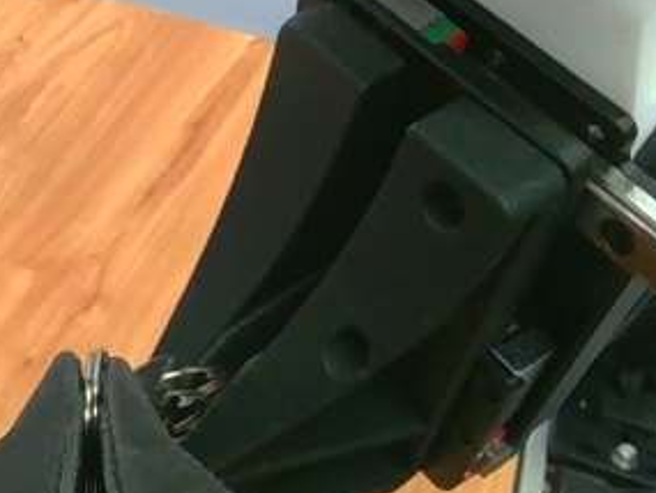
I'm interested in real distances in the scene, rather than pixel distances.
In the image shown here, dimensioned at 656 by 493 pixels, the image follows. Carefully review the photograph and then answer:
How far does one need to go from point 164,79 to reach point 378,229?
2.088 feet

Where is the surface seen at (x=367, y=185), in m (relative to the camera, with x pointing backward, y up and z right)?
(-0.180, 0.011, 0.006)

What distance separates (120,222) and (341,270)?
1.587 ft

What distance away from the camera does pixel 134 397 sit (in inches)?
4.79

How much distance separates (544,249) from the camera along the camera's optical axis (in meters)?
0.168

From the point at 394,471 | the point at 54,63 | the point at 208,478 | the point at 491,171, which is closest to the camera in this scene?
the point at 208,478

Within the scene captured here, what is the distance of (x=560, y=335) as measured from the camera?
0.196 m

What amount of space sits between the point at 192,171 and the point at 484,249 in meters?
0.550

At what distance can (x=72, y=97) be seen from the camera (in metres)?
0.733

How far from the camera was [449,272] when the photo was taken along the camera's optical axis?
161 mm

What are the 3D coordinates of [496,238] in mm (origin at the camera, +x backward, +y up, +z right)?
(-154, 1, 23)

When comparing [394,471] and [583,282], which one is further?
[394,471]

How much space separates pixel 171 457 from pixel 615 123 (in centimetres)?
9.3

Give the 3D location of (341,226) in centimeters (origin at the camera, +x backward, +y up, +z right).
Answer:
(-18.4, 0.4, 0.2)

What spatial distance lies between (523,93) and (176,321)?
74 mm

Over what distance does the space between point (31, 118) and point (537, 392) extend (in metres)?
0.571

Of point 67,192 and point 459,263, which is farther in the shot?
point 67,192

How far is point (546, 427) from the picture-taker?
0.584m

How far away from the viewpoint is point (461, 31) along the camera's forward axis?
172 millimetres

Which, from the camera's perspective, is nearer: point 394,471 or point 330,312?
point 330,312

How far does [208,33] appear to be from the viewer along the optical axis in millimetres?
841

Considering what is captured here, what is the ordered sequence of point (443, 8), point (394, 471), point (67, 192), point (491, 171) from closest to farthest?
1. point (491, 171)
2. point (443, 8)
3. point (394, 471)
4. point (67, 192)

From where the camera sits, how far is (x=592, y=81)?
0.164m
